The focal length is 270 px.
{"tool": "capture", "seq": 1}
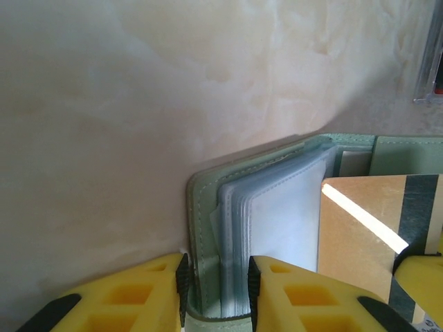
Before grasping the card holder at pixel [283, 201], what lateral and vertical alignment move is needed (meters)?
Right 0.025 m, up 0.015 m.

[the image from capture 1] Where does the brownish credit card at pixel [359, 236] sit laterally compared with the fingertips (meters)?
Right 0.068 m.

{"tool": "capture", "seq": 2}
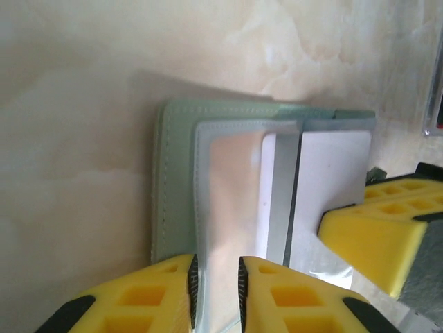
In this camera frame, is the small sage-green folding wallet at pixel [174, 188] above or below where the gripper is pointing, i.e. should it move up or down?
Up.

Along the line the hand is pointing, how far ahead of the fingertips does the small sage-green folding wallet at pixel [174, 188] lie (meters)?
0.005 m.

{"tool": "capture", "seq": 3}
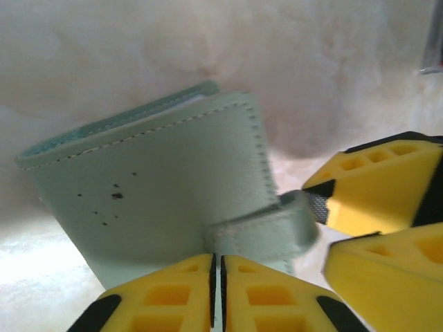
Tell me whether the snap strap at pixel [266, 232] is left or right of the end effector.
Right.

